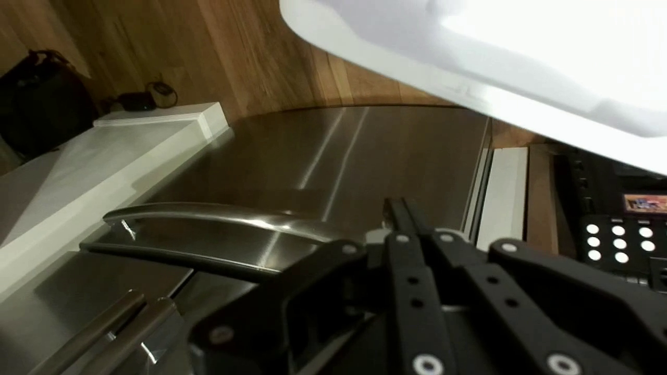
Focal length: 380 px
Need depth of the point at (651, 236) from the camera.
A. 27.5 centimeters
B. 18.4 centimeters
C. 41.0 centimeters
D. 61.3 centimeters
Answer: D
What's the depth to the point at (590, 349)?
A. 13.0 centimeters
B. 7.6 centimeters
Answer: B
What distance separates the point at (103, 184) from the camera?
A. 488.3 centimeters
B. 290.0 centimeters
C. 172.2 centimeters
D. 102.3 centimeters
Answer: D
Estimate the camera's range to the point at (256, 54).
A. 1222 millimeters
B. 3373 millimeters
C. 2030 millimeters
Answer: A
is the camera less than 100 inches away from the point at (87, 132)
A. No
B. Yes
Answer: B
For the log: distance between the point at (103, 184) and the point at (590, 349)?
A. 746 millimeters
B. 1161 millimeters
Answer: B
